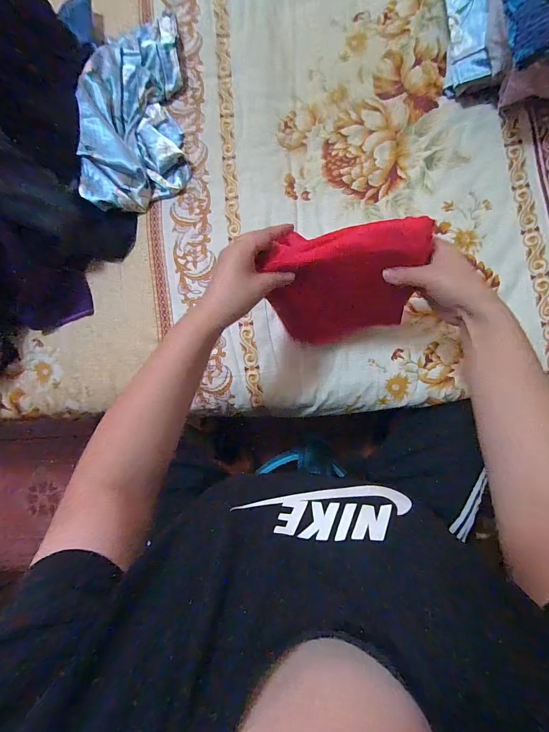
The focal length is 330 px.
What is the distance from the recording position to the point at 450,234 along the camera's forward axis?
517 mm

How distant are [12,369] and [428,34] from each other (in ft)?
2.983

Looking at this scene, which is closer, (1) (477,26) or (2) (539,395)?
(2) (539,395)

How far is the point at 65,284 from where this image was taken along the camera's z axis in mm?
578

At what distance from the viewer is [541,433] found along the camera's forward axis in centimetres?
29.8

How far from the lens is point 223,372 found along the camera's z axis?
21.70 inches

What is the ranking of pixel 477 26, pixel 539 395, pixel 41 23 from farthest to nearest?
pixel 41 23, pixel 477 26, pixel 539 395

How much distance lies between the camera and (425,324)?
1.704ft

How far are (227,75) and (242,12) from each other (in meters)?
0.108

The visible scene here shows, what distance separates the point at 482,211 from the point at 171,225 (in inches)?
20.27

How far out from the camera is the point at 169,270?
571mm

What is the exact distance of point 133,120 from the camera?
58.3cm

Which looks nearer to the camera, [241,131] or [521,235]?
[521,235]

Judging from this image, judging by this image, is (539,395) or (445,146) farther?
(445,146)

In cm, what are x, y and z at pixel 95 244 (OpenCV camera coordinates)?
(-31.5, -21.5, 57.6)

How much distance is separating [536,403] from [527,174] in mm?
423

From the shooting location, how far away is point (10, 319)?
55.5cm

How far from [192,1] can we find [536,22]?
0.558 metres

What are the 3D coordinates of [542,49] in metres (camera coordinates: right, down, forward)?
(0.330, -0.391, 0.400)

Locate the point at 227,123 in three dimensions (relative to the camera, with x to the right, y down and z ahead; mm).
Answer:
(-83, -432, 580)

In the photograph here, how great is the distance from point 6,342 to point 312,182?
0.597 metres

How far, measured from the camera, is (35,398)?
591mm

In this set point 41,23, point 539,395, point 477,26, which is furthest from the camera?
point 41,23
